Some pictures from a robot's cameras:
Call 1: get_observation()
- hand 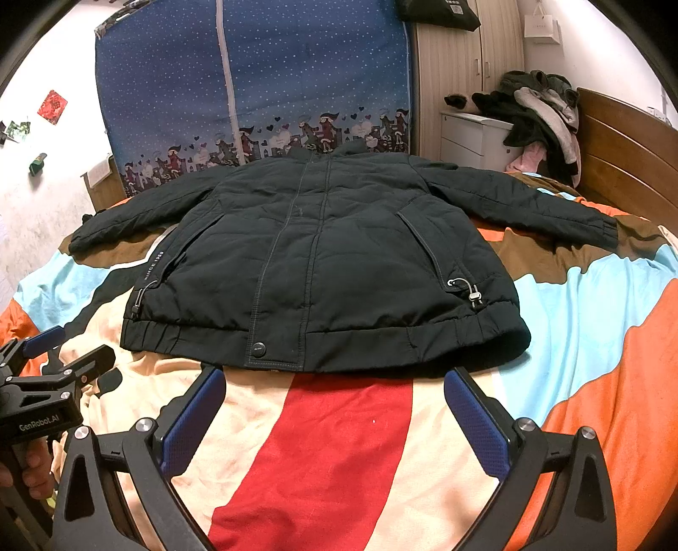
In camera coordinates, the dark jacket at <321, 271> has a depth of 29.0 centimetres.
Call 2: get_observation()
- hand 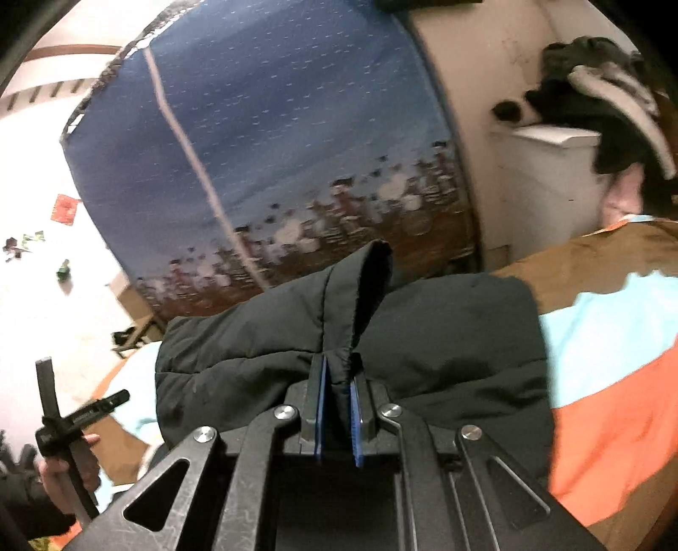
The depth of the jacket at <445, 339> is 24.0 centimetres.
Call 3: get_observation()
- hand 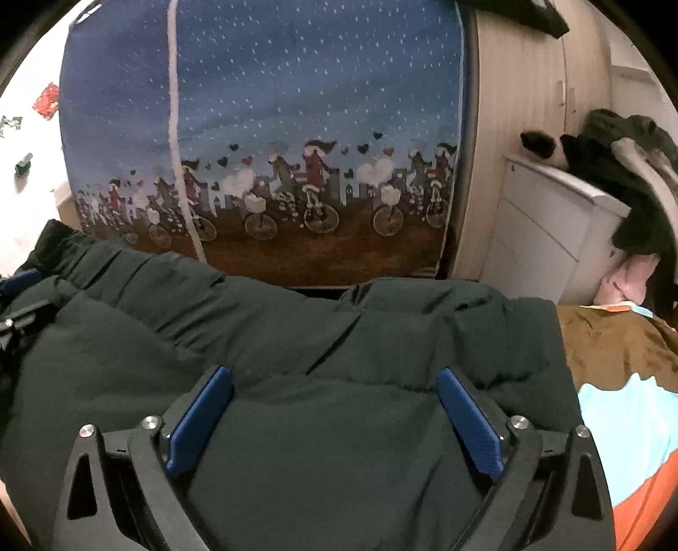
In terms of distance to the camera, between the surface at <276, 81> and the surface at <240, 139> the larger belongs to the surface at <240, 139>.
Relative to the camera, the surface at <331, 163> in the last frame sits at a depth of 60.8 centimetres.
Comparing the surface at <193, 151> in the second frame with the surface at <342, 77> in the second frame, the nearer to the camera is the surface at <342, 77> in the second frame.
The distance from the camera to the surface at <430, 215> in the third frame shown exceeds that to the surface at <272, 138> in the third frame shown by 17.8 centimetres.
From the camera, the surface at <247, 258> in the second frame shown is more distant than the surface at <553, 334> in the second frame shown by 65.8 centimetres.
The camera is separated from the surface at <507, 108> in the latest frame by 50.3 centimetres.
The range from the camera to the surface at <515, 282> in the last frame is 62.1 centimetres.
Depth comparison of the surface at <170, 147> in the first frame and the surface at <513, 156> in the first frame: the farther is the surface at <170, 147> in the first frame.
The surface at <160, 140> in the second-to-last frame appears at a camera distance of 65.2 centimetres.
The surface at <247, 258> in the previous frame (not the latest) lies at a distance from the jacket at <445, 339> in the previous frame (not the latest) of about 78.7 centimetres.
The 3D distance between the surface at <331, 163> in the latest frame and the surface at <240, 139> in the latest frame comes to 24.6 centimetres.
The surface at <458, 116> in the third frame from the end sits 84.8 centimetres from the camera.
